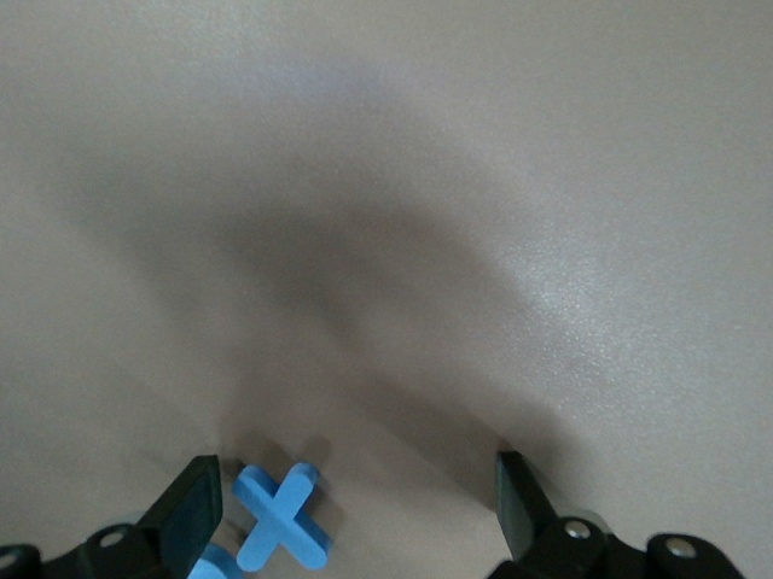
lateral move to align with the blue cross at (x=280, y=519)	left 2.2 centimetres
